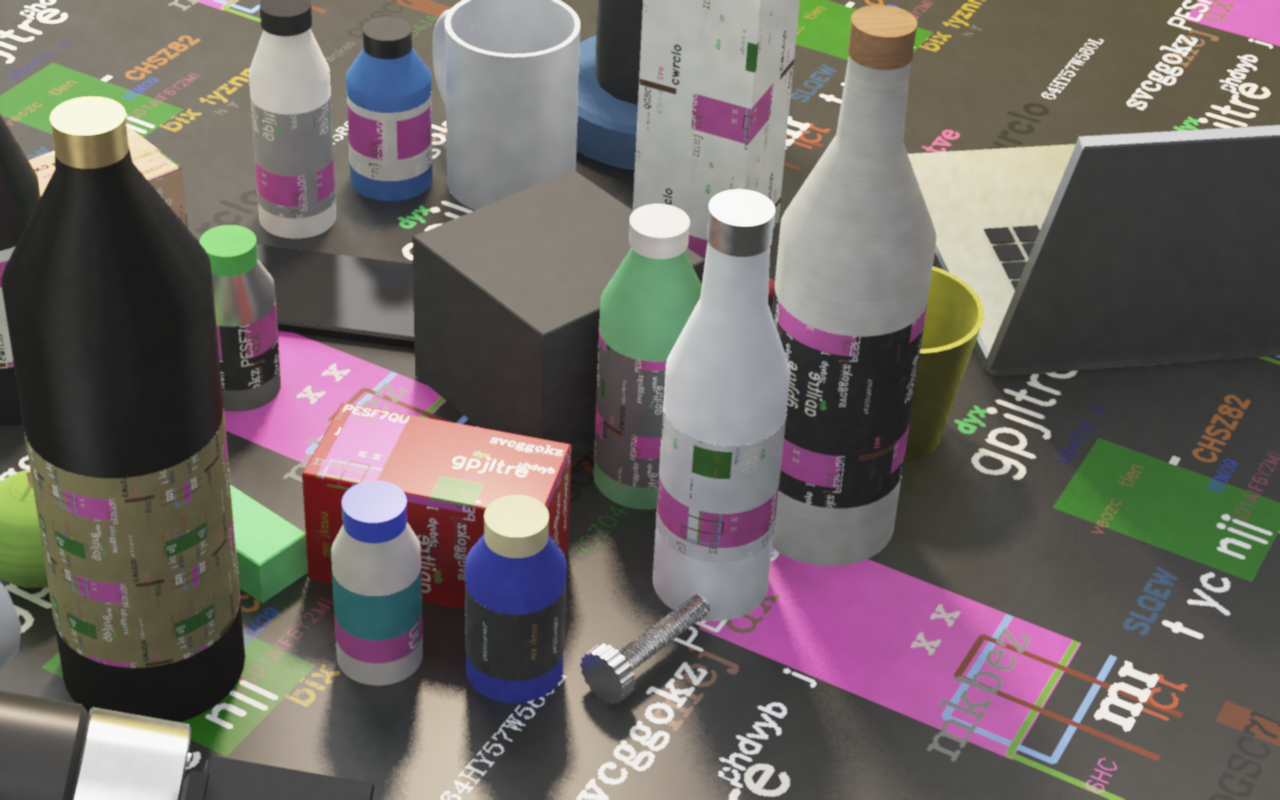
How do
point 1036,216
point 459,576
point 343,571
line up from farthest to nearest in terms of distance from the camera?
1. point 1036,216
2. point 459,576
3. point 343,571

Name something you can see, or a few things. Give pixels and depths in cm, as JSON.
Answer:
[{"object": "box", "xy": [521, 308], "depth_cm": 120.7}]

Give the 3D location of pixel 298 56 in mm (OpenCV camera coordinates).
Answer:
(-201, -202, 1351)

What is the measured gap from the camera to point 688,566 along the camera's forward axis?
45.22 inches

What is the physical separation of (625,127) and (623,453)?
13.06 inches

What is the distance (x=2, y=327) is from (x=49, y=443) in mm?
251

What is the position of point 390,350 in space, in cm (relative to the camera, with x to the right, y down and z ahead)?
(-14.5, -2.9, 133.4)

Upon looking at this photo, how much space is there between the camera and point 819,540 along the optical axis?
46.97 inches

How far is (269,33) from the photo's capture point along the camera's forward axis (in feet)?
4.409

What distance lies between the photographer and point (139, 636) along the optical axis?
1056mm

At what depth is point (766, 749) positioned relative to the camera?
1.099 meters

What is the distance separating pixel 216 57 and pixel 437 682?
62.7 cm

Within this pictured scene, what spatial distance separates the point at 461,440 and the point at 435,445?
0.014m

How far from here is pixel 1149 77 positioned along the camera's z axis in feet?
5.322

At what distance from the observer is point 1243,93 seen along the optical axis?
5.282 feet

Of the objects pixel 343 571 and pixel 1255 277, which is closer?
pixel 343 571

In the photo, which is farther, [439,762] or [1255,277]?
[1255,277]

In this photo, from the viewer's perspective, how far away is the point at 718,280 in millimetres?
1059
